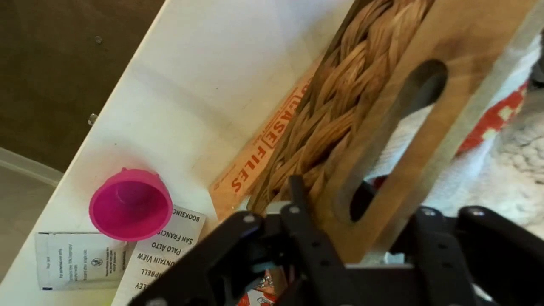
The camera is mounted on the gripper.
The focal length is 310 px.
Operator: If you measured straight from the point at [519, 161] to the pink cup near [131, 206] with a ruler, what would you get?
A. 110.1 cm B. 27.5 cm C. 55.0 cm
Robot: B
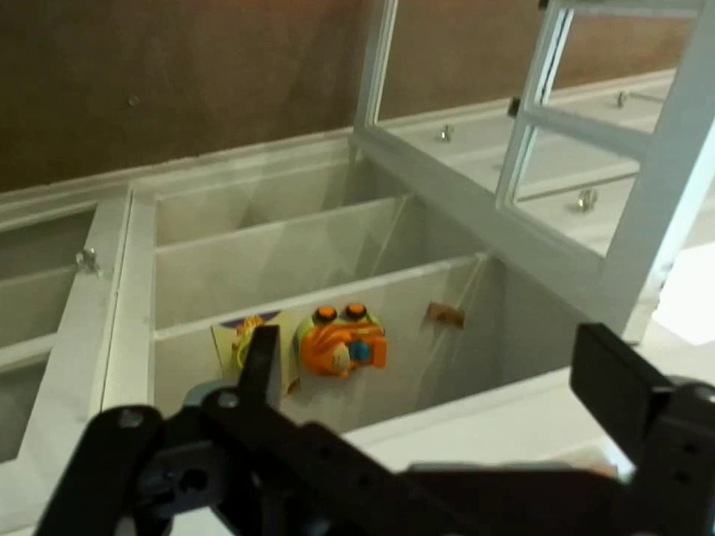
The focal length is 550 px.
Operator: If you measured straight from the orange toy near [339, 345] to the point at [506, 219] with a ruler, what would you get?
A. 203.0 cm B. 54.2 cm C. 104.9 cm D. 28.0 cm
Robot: D
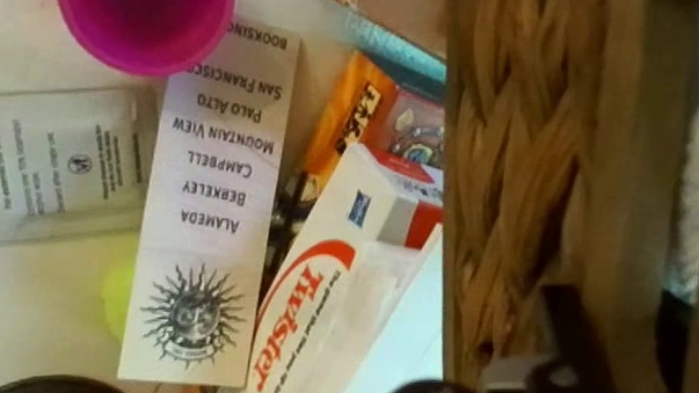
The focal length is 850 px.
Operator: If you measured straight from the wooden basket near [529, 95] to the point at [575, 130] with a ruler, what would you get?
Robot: 1.5 cm
